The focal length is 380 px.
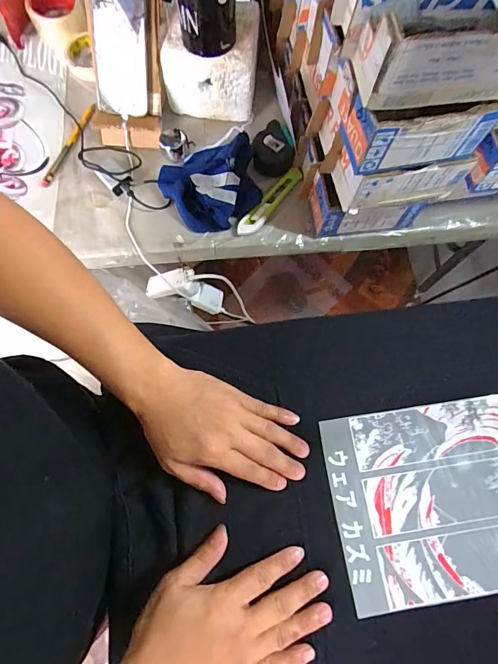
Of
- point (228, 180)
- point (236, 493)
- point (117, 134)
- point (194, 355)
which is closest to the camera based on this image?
point (236, 493)

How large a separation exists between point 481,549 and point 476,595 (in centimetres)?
4.0

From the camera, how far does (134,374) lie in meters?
0.344

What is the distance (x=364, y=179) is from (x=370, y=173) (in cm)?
1.0

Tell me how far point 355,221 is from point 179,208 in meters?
0.281

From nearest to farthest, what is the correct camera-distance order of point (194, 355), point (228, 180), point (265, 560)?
point (265, 560) → point (194, 355) → point (228, 180)

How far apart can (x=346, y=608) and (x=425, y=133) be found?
477 millimetres

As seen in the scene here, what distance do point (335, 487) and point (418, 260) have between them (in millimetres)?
1314

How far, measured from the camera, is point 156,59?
60.9cm

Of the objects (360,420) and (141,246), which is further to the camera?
(141,246)

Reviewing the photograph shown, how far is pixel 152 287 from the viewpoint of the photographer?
749 millimetres

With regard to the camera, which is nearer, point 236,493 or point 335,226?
point 236,493

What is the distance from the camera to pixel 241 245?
2.037 ft

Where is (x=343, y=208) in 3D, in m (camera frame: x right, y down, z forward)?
(0.132, -0.171, 0.534)

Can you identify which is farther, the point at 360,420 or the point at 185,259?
the point at 185,259

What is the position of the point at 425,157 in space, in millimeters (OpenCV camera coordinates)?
(209, -206, 454)

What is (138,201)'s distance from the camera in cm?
62.9

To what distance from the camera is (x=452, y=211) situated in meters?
0.640

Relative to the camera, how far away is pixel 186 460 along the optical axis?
1.119ft

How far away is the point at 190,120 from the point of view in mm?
703

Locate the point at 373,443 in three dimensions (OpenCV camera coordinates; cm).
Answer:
(12.7, 11.4, 39.2)

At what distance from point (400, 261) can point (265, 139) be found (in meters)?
1.039

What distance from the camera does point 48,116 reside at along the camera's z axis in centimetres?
69.0
